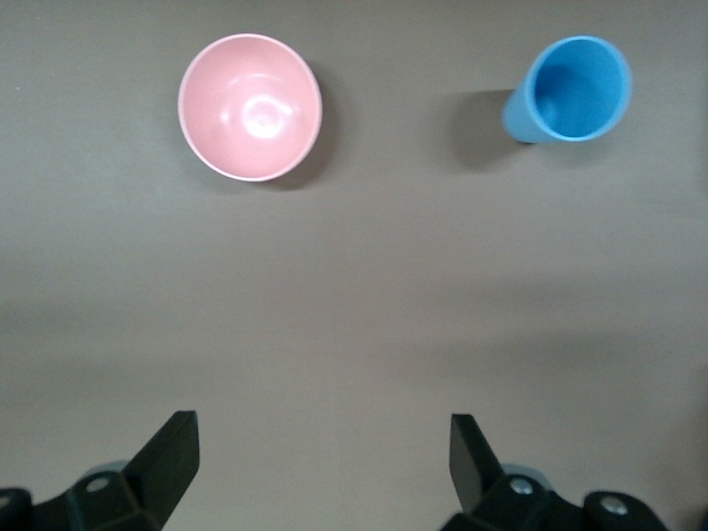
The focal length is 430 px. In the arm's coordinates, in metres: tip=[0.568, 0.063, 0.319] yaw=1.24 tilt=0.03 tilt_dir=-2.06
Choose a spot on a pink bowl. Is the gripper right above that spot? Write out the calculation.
Pink bowl: pixel (249, 107)
Going straight down, the gripper lands at: (351, 288)
Gap right in the picture ≈ -0.104 m
Gap up in the picture ≈ 0.195 m
Picture right, in the arm's axes = (cos(yaw), sin(yaw)) = (cos(1.24), sin(1.24)) = (0.325, 0.946)
Picture up, in the arm's axes = (-sin(yaw), cos(yaw)) = (-0.946, 0.325)
Move = gap right × picture right + gap up × picture up = -0.104 × (0.325, 0.946) + 0.195 × (-0.946, 0.325) = (-0.218, -0.035) m
Goal = tip + move = (0.568, 0.063) + (-0.218, -0.035) = (0.350, 0.028) m
Distance to move = √((-0.218)² + (-0.035)²) = 0.221 m
Lined up (within 0.02 m)? 0.221 ≥ 0.02, so no
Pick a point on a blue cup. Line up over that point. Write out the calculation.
Blue cup: pixel (571, 99)
Going straight down, the gripper lands at: (351, 288)
Gap right in the picture ≈ 0.219 m
Gap up in the picture ≈ 0.193 m
Picture right, in the arm's axes = (cos(yaw), sin(yaw)) = (cos(1.24), sin(1.24)) = (0.325, 0.946)
Picture up, in the arm's axes = (-sin(yaw), cos(yaw)) = (-0.946, 0.325)
Move = gap right × picture right + gap up × picture up = 0.219 × (0.325, 0.946) + 0.193 × (-0.946, 0.325) = (-0.111, 0.270) m
Goal = tip + move = (0.568, 0.063) + (-0.111, 0.270) = (0.457, 0.333) m
Distance to move = √((-0.111)² + 0.270²) = 0.292 m
Lined up already (within 0.02 m)? 0.292 ≥ 0.02, so no
